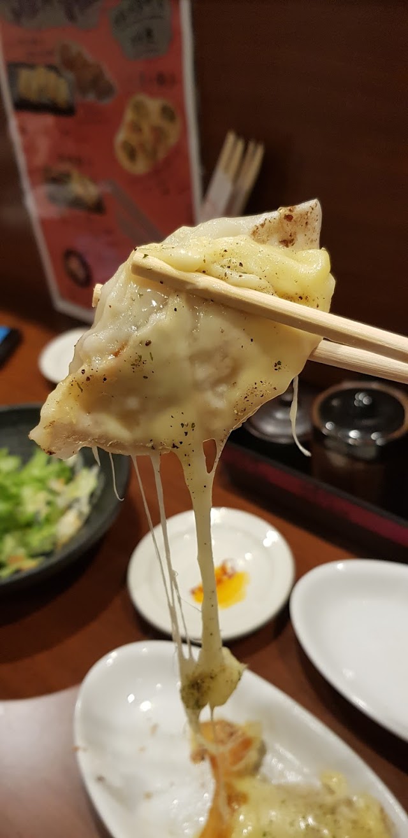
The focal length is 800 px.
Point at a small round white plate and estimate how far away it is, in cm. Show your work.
Pixel: (228, 546)
Edges: (127, 579), (294, 564)
Apparent size = sqrt((294 - 127)^2 + (579 - 564)^2) = 168 px
Actual size ≈ 10.5 cm
Distance = focal length * actual size / apparent size = 800 * 10.5 / 168 = 50.0 cm
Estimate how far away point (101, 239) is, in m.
0.738
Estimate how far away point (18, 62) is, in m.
0.689
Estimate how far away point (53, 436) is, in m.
0.331
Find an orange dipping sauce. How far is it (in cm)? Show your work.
Pixel: (225, 586)
Edges: (195, 599), (248, 575)
Apparent size = sqrt((248 - 195)^2 + (599 - 575)^2) = 58 px
Actual size ≈ 3.6 cm
Distance = focal length * actual size / apparent size = 800 * 3.6 / 58 = 49.7 cm
